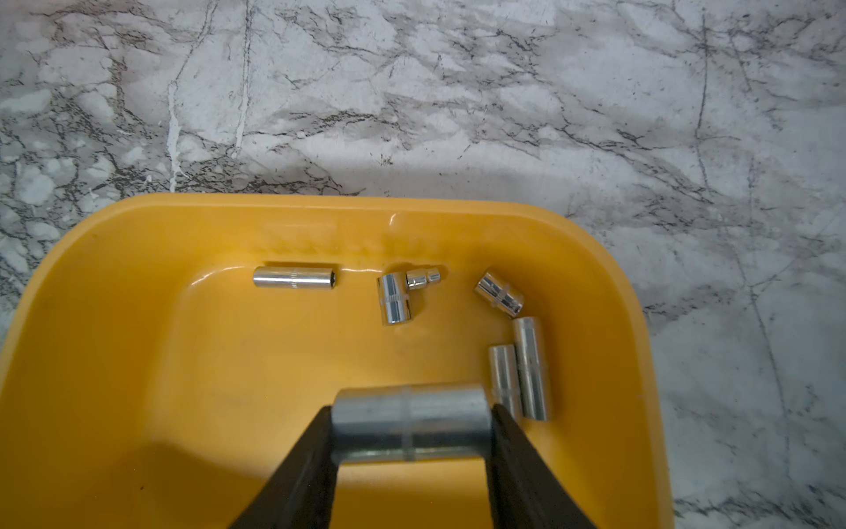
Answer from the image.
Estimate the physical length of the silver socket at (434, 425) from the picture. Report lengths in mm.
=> The estimated length of the silver socket at (434, 425) is 45 mm.
